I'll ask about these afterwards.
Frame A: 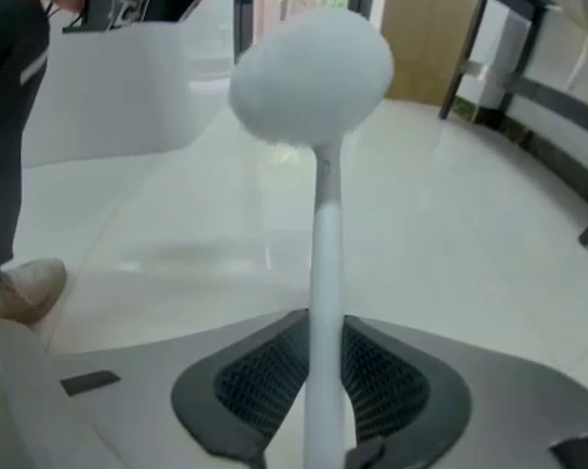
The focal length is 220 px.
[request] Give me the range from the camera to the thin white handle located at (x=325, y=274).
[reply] It's about 118 millimeters away.
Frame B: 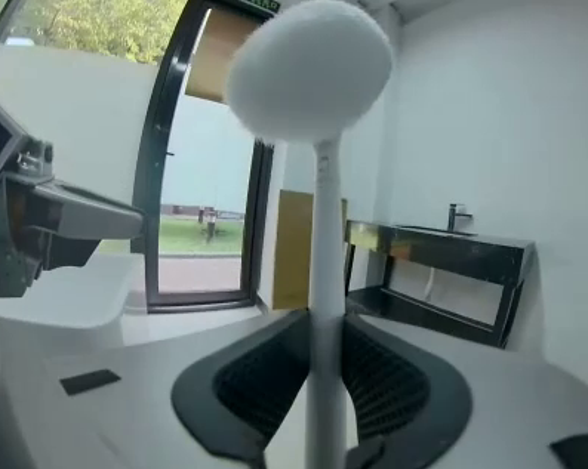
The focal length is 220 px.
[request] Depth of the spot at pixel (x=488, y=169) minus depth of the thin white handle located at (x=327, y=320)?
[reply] By about 889 millimeters.
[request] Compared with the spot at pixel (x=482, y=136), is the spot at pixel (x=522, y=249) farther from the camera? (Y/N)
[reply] N
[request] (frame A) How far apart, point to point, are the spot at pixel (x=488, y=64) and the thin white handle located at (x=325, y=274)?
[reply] I get 1604 millimeters.
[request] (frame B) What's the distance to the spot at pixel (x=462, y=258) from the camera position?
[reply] Close to 773 millimeters.
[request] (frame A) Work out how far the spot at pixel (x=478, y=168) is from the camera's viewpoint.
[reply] About 627 millimeters from the camera.
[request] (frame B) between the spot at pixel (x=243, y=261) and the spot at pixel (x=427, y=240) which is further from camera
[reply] It would be the spot at pixel (x=243, y=261).
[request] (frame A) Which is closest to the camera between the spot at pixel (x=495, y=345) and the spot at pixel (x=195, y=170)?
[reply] It's the spot at pixel (x=495, y=345).
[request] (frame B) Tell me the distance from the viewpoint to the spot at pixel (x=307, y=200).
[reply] 1694 millimeters.
